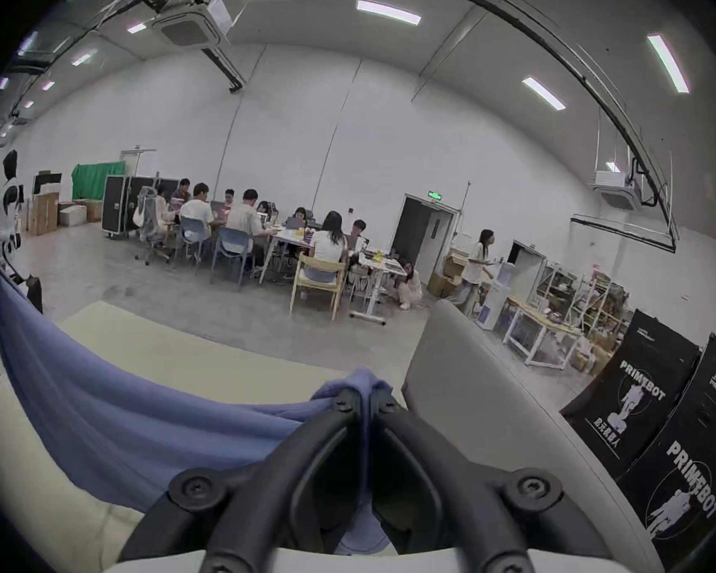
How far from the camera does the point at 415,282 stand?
3914mm

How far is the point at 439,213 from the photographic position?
6242mm

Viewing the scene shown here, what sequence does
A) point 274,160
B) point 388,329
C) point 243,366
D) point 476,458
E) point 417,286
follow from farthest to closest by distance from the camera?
point 274,160, point 417,286, point 388,329, point 243,366, point 476,458

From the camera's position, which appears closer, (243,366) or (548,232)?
(243,366)

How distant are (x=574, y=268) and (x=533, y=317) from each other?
653.5cm

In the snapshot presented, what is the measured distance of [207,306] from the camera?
89.09 inches

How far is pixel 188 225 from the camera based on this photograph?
268.3cm

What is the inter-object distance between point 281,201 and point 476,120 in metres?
5.601

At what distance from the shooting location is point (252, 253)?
3.054 m

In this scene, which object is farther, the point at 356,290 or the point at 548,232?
the point at 548,232

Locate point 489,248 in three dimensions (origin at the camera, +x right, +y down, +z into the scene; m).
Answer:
(3.803, -1.114, 6.157)

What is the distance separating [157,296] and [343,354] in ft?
7.217

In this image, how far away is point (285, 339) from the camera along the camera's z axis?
85.76 inches

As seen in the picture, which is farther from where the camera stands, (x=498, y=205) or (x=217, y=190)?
(x=498, y=205)

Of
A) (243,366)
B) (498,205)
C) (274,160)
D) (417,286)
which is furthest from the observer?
(498,205)

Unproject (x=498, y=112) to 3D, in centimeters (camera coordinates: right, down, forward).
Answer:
(389.0, -494.7, 474.1)

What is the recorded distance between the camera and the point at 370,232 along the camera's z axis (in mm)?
5691

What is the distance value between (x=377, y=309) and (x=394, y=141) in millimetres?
4136

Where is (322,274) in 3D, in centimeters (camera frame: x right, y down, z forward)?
(-40.3, -13.3, 266.4)

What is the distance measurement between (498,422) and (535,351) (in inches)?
139.87

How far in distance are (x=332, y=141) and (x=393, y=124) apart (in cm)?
153.6

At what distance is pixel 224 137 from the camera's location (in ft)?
14.854

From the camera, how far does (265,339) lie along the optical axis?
2.074 metres
